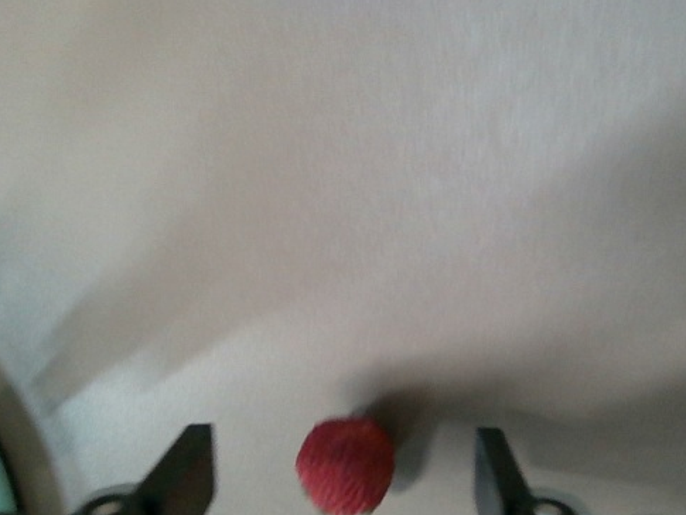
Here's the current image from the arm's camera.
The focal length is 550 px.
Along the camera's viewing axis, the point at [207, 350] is 9.1 in out.
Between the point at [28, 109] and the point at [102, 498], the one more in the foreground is the point at [102, 498].
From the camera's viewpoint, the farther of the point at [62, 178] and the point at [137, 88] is the point at [62, 178].
